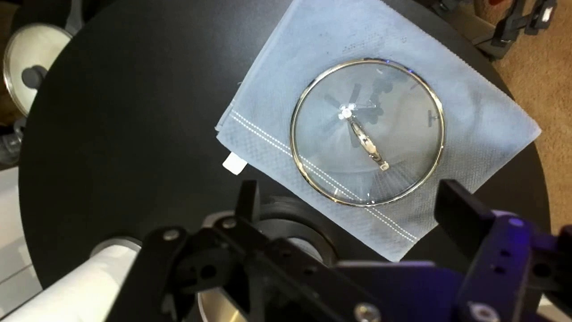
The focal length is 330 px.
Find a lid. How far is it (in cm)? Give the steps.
Location: (384, 130)
Endpoints: (290, 132), (443, 132)
Size in the image = 443 - 290 = 153 px
Actual size ≈ 24.8 cm
Distance = focal length × actual size / size in the image = 330 × 24.8 / 153 = 53.5 cm
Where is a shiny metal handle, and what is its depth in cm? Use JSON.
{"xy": [366, 142], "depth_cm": 48.1}
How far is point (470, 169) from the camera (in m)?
0.529
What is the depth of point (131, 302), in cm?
8.1
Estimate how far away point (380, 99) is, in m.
0.529
